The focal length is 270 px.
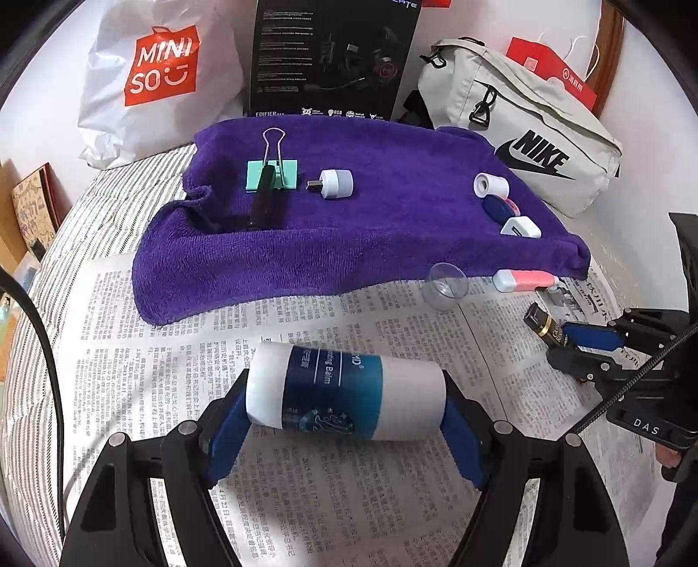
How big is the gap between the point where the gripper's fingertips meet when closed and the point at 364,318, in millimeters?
34

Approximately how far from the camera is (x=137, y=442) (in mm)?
60

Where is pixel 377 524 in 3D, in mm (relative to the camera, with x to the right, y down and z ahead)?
(14, 95, 86)

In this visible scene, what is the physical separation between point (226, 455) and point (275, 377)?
33 mm

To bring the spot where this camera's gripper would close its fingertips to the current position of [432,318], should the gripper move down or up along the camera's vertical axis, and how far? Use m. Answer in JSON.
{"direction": "up", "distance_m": 0.026}

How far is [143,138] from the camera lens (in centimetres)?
20.3

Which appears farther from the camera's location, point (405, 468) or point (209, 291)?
point (209, 291)

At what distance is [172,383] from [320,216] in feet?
0.479

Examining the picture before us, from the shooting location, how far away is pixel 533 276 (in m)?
0.182

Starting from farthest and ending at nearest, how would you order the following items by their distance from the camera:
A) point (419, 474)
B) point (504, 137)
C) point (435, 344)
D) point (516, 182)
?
point (504, 137) > point (516, 182) > point (435, 344) > point (419, 474)

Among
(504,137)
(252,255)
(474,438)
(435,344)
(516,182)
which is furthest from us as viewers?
(504,137)

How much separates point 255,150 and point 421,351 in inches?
9.40

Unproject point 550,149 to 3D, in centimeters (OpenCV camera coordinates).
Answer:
(29.7, -22.3, 25.5)

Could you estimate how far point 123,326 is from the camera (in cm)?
11.9

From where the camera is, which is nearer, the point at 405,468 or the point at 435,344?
the point at 405,468

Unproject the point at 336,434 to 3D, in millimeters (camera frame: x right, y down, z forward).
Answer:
(-3, 49, 91)

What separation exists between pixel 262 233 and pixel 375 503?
136 mm

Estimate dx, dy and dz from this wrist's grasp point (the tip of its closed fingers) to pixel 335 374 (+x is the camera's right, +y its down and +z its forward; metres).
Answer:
(-0.003, -0.010, -0.039)

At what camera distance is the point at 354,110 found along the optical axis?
316mm

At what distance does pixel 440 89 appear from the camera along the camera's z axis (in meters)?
0.290

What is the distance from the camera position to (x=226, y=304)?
139 millimetres

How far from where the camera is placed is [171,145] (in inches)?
9.39

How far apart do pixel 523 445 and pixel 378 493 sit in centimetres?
6.6

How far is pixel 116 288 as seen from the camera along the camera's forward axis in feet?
0.425

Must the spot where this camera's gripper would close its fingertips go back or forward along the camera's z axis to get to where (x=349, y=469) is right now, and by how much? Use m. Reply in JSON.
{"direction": "back", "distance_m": 0.029}

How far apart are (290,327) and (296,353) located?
4.5 centimetres

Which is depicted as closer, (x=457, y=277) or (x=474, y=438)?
(x=474, y=438)
